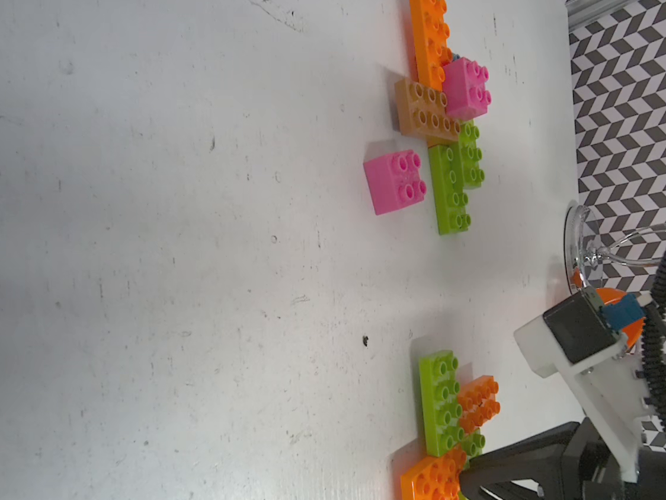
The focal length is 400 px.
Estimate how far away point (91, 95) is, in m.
0.14
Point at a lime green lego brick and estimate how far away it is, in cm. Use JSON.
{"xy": [444, 433], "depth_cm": 27.5}
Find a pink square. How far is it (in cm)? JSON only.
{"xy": [397, 189], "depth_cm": 24.9}
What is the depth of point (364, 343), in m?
0.25
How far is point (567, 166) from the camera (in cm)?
61.3
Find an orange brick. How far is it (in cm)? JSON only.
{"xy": [429, 9], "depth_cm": 28.3}
